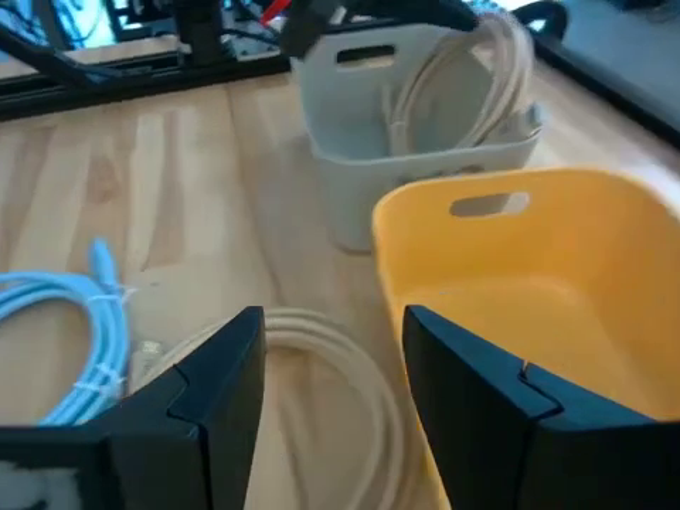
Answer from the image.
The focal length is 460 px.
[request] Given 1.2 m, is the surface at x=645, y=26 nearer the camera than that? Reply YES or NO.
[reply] NO
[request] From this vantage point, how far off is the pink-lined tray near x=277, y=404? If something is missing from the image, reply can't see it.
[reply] can't see it
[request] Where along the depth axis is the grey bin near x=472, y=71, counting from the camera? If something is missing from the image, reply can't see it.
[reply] 0.343 m
